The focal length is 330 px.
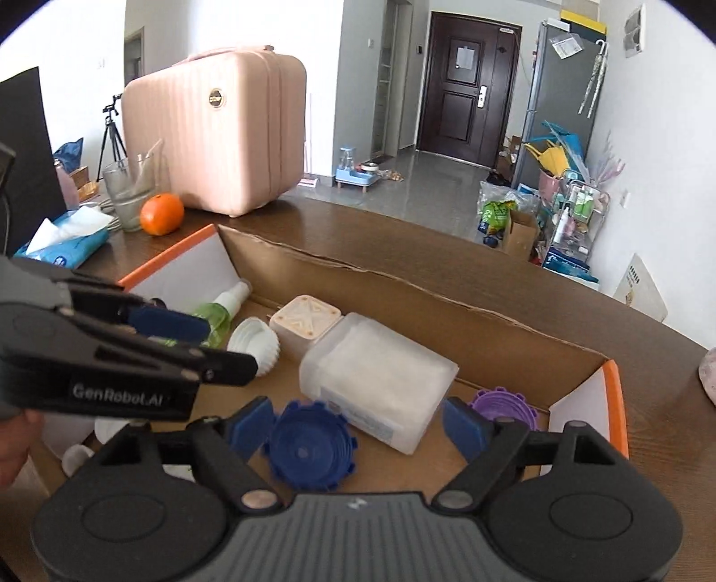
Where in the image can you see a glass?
(125, 197)

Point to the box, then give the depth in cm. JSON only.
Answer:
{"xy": [615, 403], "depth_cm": 14.4}

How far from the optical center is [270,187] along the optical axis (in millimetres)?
413

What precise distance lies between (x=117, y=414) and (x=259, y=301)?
0.205 m

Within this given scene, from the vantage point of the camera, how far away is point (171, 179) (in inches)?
16.03

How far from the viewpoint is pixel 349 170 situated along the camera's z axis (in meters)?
2.628

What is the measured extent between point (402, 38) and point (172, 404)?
410.7cm

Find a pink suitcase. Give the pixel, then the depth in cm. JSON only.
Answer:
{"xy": [215, 130], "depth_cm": 33.1}

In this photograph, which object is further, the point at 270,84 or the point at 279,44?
the point at 279,44

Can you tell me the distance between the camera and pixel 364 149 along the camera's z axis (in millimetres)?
2968

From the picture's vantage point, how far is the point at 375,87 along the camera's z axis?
2.619 m

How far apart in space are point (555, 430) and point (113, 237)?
57.7 cm

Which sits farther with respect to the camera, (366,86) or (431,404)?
(366,86)

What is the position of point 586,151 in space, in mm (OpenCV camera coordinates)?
(1784, -1360, 1906)

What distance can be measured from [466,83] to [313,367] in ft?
14.997

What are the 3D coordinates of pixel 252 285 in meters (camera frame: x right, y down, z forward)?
(-0.094, -0.034, 0.281)

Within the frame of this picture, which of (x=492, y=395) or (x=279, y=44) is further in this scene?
(x=279, y=44)

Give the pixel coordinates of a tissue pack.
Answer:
(67, 237)

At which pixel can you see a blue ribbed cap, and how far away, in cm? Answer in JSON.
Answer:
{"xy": [311, 448], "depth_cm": 17.5}

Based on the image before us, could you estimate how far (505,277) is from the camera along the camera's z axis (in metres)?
0.365

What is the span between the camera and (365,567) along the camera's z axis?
40 millimetres

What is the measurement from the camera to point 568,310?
12.94 inches
